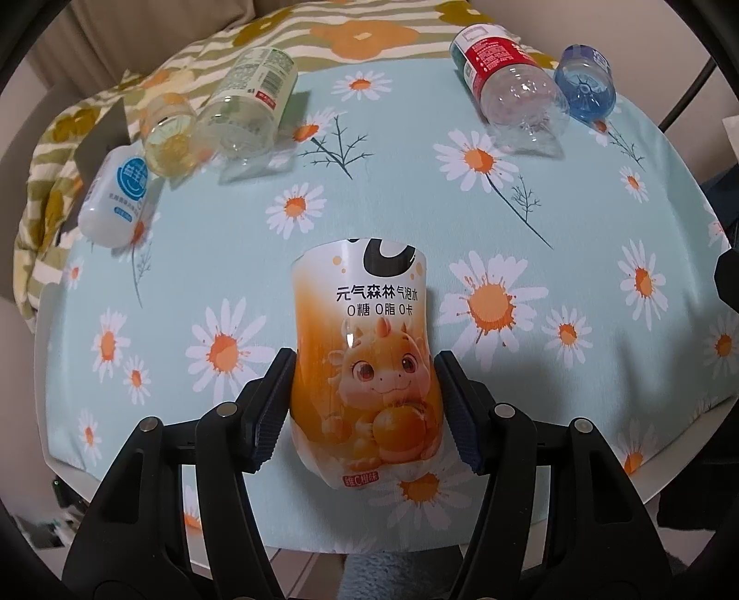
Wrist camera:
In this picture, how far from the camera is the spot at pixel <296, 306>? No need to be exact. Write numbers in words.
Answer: Ten centimetres
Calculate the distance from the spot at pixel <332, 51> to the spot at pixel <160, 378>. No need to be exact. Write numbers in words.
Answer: Seventy-five centimetres
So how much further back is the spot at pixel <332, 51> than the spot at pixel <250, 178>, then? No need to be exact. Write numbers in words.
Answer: Thirty-four centimetres
